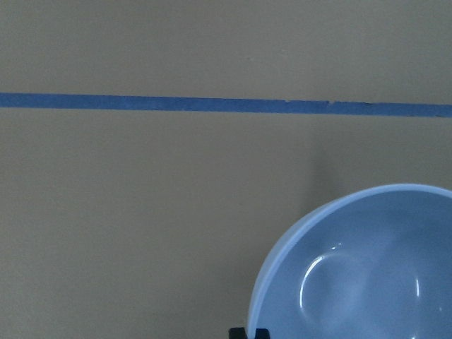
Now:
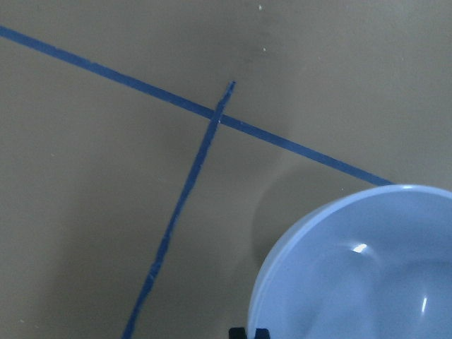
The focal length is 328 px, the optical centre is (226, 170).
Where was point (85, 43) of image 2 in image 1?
[318, 86]
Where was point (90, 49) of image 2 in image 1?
[326, 91]
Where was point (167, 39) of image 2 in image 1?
[410, 44]
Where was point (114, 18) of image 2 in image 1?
[341, 43]
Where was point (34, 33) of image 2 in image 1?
[256, 97]
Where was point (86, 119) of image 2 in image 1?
[350, 177]
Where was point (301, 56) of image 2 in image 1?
out of view
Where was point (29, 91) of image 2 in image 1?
[273, 170]
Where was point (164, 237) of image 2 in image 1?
out of view
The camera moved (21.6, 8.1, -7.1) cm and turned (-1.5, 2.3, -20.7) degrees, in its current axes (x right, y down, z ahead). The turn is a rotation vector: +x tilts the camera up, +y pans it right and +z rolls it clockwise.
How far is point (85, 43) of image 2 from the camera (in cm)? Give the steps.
In image 1: (318, 86)
Lens distortion: small
With the camera's turn undone = (318, 86) rotated by (1.5, -2.3, 20.7) degrees = (330, 114)
Parallax in x = 330 - 85 = 245 px
Pixels from centre = 330 - 226 = 104 px
Depth = (focal length * move right - pixels from centre * move ahead) / parallax = (328 * 21.6 - 104 * (-7.1)) / 245 = (7084.8 - (-738.4)) / 245 = 7823.2 / 245 = 31.9 cm
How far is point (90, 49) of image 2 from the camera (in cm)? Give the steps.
In image 1: (326, 91)
Lens distortion: small
With the camera's turn undone = (326, 91) rotated by (1.5, -2.3, 20.7) degrees = (335, 121)
Parallax in x = 335 - 90 = 245 px
Pixels from centre = 335 - 226 = 109 px
Depth = (focal length * move right - pixels from centre * move ahead) / parallax = (328 * 21.6 - 109 * (-7.1)) / 245 = (7084.8 - (-773.9)) / 245 = 7858.7 / 245 = 32.1 cm
